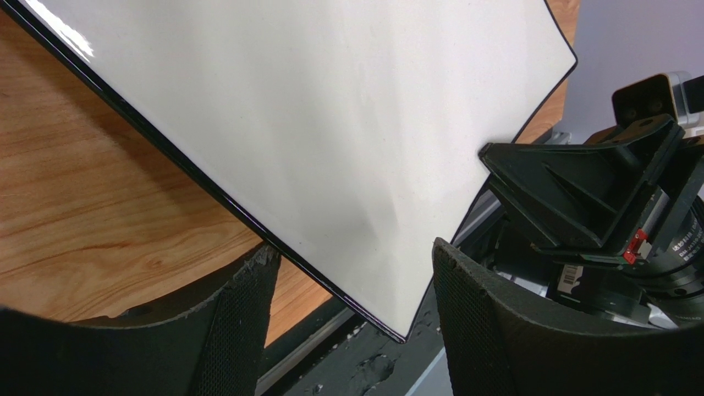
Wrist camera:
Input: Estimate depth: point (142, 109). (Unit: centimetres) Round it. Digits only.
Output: 11
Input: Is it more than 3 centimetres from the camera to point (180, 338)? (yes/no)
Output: yes
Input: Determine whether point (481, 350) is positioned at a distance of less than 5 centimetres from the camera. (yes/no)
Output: no
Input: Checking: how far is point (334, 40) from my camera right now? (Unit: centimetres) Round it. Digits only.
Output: 14
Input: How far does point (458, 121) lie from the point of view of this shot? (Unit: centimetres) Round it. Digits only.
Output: 19
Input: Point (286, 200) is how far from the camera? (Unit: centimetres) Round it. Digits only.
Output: 14
